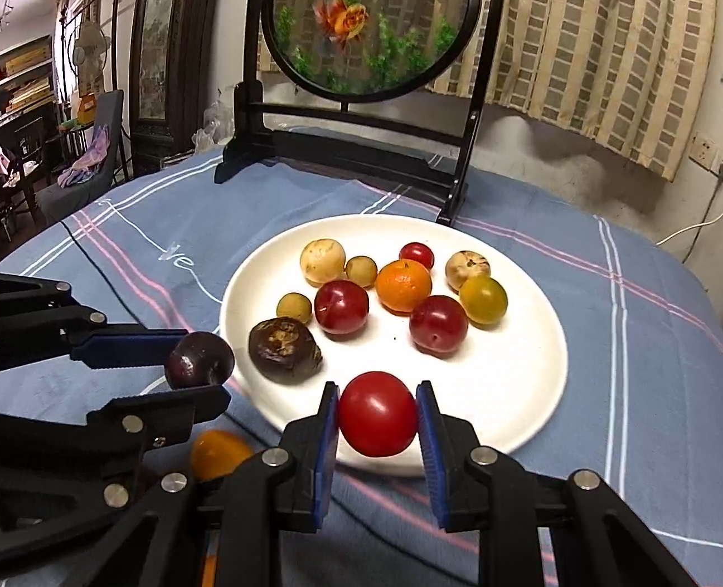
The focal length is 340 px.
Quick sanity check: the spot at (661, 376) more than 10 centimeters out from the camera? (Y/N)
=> Y
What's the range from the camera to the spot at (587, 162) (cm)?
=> About 78.3 centimeters
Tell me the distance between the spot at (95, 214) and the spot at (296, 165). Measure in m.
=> About 0.314 meters
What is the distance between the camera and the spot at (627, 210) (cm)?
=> About 77.1 centimeters
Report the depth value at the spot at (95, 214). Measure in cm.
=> About 36.0 centimeters
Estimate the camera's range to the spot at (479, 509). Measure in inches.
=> About 2.4 inches
